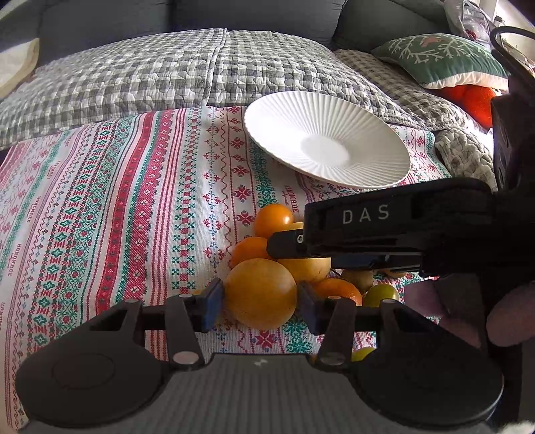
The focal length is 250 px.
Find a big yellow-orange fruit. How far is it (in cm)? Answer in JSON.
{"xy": [260, 289], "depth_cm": 13.8}
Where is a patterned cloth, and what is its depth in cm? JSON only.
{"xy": [140, 207], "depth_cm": 21.5}
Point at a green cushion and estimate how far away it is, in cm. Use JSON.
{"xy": [439, 60], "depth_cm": 35.1}
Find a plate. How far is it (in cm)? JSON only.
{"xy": [326, 138], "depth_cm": 31.7}
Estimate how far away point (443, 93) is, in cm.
40.6
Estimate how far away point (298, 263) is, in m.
0.166
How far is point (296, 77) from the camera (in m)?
0.346
